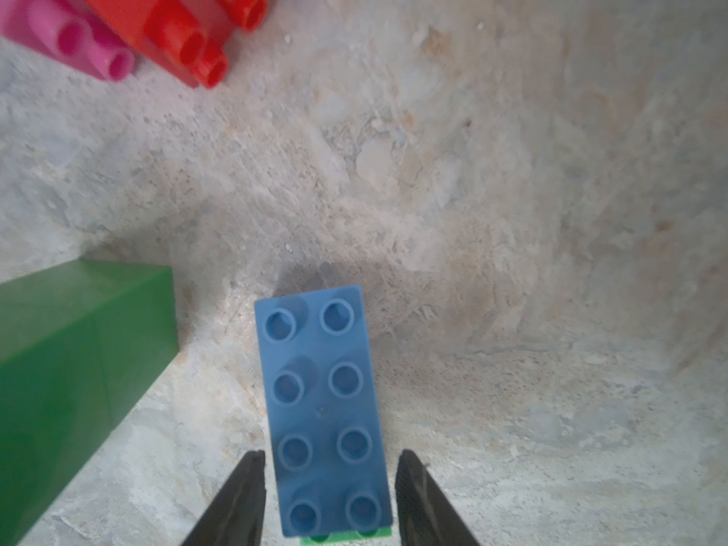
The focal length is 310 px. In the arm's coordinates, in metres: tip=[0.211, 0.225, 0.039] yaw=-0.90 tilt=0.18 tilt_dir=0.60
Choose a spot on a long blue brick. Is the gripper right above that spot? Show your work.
Long blue brick: at (322, 407)
Where the gripper would land: (331, 462)
Error right in the image ≈ -0.003 m
Error up in the image ≈ 0.023 m
Image right, in the arm's axes = (cos(yaw), sin(yaw)) = (cos(-0.90), sin(-0.90)) = (0.622, -0.783)
Image up, in the arm's axes = (-sin(yaw), cos(yaw)) = (0.783, 0.622)
Move = error right * image right + error up * image up = -0.003 * (0.622, -0.783) + 0.023 * (0.783, 0.622) = (0.016, 0.017) m
New position = tip + move = (0.211, 0.225) + (0.016, 0.017) = (0.227, 0.242) m
Length of the move = sqrt(0.016^2 + 0.017^2) = 0.023 m
Lined up (within 0.02 m)? 0.023 >= 0.02, so no
